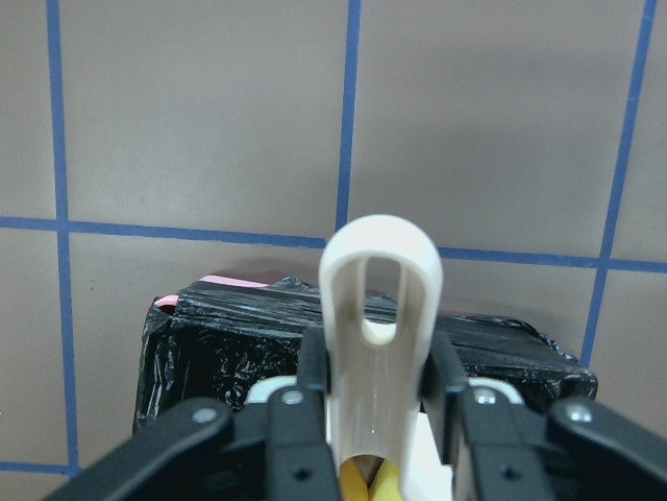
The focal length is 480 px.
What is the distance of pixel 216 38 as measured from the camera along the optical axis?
385mm

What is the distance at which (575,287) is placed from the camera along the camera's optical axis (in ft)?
1.40

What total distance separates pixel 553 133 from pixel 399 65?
5.58 inches

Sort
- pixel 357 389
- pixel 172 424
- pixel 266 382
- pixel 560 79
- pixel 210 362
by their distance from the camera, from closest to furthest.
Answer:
pixel 172 424 < pixel 266 382 < pixel 357 389 < pixel 210 362 < pixel 560 79

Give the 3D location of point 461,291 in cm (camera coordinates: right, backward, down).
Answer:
(10.9, -42.6, 3.8)

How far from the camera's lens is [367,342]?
6.25 inches

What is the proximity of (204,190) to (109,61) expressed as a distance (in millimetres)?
125

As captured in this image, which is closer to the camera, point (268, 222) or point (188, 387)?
point (188, 387)

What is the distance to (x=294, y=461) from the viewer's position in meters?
0.09

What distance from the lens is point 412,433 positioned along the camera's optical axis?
162 millimetres

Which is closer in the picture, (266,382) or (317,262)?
(266,382)

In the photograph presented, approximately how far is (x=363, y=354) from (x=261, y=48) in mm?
308

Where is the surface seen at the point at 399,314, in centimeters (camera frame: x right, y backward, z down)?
(1.9, -15.2, 2.1)

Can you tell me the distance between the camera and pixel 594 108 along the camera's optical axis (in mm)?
402

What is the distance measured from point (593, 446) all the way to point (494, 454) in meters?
0.02

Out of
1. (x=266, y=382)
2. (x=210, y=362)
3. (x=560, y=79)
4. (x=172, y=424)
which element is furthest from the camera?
(x=560, y=79)

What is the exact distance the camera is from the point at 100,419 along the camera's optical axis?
435 millimetres

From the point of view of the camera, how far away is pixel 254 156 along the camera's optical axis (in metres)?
0.40

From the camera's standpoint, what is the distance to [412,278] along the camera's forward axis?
0.437 feet

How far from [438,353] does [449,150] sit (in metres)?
0.30

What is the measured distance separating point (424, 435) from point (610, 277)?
32.7 centimetres

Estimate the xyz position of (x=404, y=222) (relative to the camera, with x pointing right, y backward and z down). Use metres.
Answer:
(0.018, -0.127, -0.007)
